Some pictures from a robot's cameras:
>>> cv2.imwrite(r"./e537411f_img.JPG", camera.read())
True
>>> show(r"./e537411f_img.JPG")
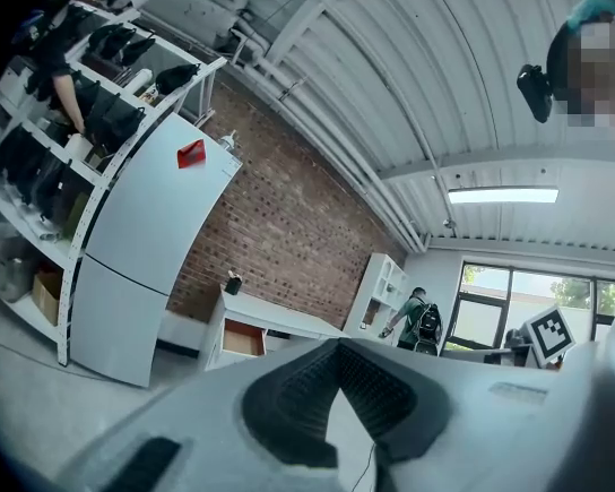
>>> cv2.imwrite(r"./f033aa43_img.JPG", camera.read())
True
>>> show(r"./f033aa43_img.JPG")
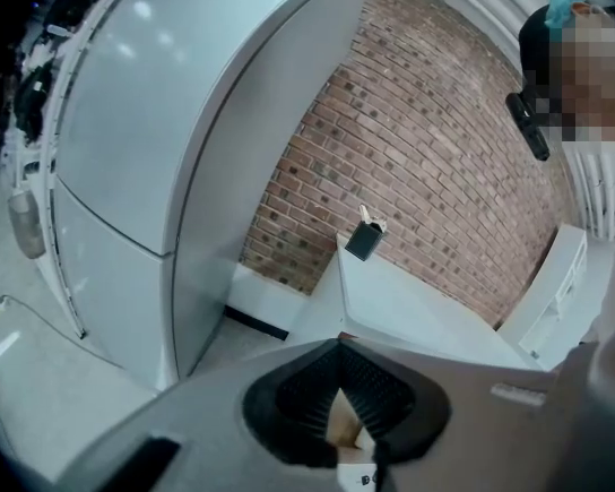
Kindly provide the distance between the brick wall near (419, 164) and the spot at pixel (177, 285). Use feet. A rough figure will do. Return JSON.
{"estimate_ft": 3}
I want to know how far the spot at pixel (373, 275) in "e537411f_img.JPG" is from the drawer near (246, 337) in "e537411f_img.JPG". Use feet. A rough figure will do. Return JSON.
{"estimate_ft": 6}
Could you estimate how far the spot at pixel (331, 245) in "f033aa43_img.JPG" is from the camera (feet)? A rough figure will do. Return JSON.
{"estimate_ft": 3}
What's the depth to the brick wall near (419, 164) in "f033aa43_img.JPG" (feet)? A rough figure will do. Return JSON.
{"estimate_ft": 2}
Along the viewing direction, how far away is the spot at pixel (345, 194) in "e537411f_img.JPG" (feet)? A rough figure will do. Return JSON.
{"estimate_ft": 7}
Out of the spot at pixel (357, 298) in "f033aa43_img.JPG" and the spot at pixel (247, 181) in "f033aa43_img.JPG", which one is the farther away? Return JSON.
{"estimate": "spot at pixel (247, 181) in \"f033aa43_img.JPG\""}
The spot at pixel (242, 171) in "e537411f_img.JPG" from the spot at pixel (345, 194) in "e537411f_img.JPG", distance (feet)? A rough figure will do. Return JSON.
{"estimate_ft": 4}
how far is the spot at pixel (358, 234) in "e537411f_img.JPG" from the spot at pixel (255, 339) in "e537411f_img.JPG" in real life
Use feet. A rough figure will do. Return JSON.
{"estimate_ft": 6}
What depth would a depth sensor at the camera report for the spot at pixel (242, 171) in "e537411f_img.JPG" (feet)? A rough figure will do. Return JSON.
{"estimate_ft": 5}
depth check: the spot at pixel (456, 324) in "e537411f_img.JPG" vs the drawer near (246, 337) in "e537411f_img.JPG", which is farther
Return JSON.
{"estimate": "spot at pixel (456, 324) in \"e537411f_img.JPG\""}
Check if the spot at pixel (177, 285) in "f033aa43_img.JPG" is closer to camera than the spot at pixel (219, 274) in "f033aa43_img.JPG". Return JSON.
{"estimate": true}
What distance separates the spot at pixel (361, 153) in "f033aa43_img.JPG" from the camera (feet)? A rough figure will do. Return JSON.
{"estimate_ft": 2}
